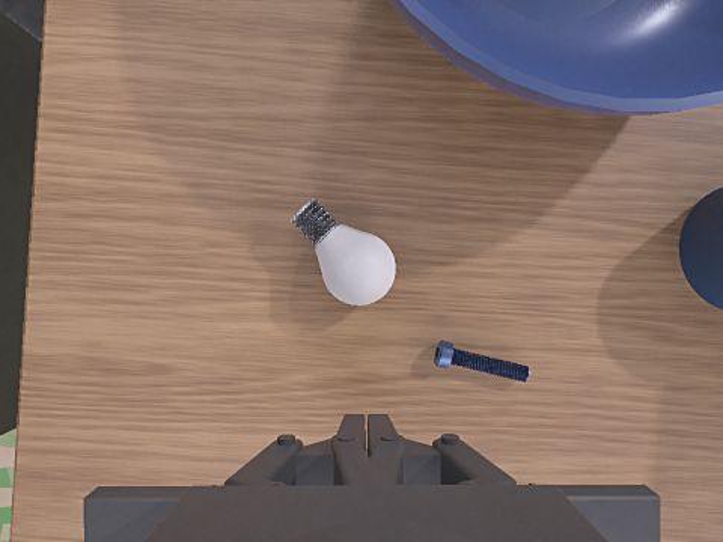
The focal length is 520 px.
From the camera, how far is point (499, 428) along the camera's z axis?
18.4cm

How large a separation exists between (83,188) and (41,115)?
0.030m

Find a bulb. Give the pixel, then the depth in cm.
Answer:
(347, 256), 16.0 cm

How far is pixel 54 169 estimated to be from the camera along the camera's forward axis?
18.1cm

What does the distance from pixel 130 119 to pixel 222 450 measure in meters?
0.120

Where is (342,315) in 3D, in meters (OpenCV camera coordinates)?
(-0.007, 0.016, 0.183)

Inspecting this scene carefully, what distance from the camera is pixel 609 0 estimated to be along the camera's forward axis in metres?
0.182

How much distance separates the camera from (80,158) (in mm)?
181

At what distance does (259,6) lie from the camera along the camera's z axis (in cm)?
18.3

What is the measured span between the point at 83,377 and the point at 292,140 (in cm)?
11.0

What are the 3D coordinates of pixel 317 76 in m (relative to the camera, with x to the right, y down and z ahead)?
(-0.016, -0.069, 0.183)

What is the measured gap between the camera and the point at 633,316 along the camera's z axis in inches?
7.31

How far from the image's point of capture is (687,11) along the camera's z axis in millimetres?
173

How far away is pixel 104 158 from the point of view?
0.181 m

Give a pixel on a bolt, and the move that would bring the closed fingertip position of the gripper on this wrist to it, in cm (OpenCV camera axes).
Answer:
[478, 362], offset (3.8, -2.1, 1.5)

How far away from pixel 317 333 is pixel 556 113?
0.115 metres
